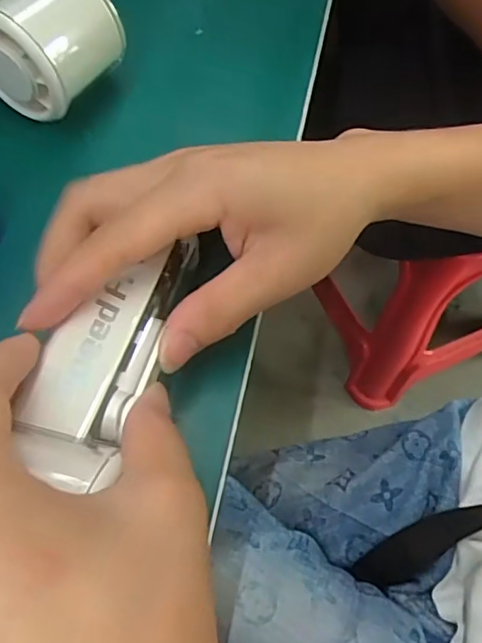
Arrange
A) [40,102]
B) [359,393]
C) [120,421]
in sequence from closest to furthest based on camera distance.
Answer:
[120,421]
[40,102]
[359,393]

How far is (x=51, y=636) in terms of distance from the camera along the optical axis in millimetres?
114

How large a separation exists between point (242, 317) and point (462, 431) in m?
0.24

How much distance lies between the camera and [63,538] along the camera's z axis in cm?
12.4

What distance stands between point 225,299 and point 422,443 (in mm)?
238

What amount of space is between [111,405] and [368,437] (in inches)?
10.71

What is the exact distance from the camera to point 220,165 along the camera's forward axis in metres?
0.19

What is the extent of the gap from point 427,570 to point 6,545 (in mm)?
296

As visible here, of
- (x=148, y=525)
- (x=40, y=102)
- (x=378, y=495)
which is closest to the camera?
(x=148, y=525)

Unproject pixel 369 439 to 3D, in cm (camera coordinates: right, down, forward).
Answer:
(9.7, 8.9, 41.5)

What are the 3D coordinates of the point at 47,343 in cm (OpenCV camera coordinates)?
(-6.9, 0.8, 19.7)

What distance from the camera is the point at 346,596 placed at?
1.050 feet

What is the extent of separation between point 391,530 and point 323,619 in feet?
0.24

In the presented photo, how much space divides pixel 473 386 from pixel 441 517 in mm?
810

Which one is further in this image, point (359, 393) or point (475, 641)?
point (359, 393)

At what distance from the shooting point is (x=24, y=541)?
11.9 centimetres

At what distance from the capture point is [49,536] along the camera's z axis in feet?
0.40

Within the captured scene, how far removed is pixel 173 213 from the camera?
0.19m

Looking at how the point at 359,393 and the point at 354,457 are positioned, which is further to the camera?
the point at 359,393

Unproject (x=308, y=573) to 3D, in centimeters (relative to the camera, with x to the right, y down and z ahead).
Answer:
(4.0, 14.7, 32.7)

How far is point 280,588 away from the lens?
312mm

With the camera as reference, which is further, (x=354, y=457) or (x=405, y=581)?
(x=354, y=457)

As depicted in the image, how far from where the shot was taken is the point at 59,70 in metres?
0.25
